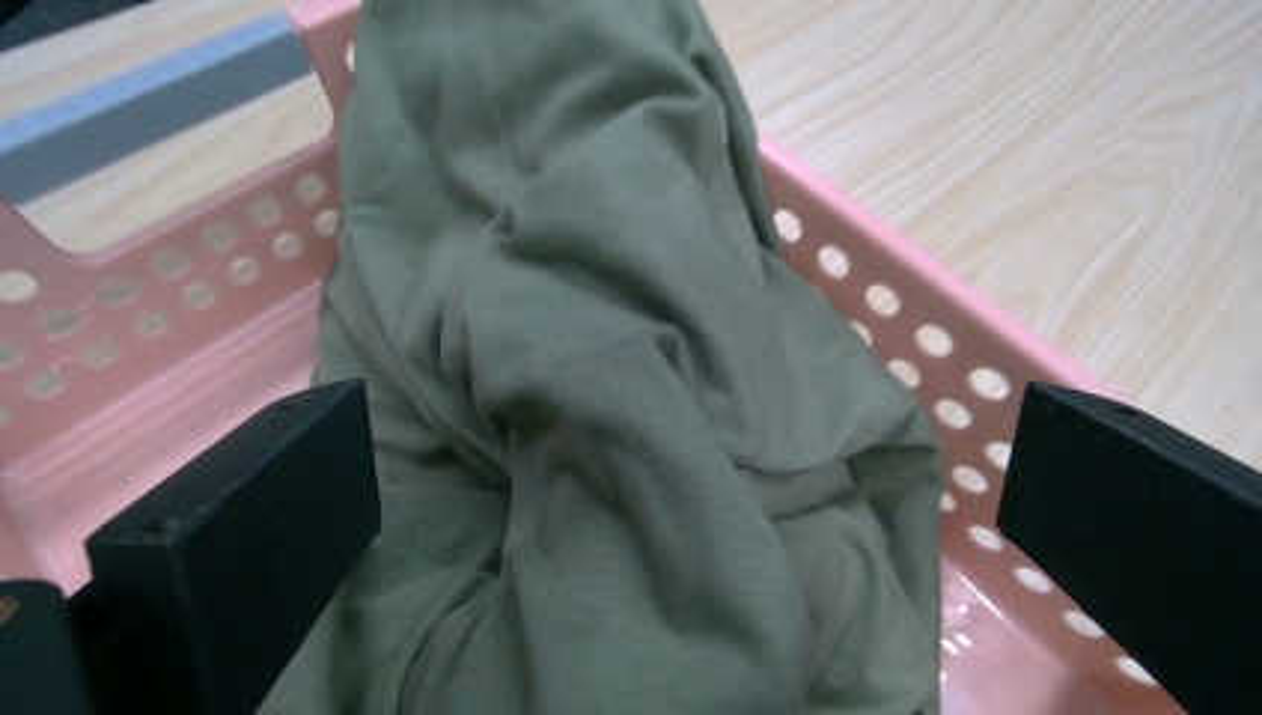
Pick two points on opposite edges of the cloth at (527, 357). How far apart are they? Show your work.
True span ≈ 16.0 cm
Endpoints: (319, 357), (876, 357)
Apparent span = 876 - 319 = 557 px
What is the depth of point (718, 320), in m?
0.124
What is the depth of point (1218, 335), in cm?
24.4
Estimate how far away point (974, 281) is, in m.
0.248
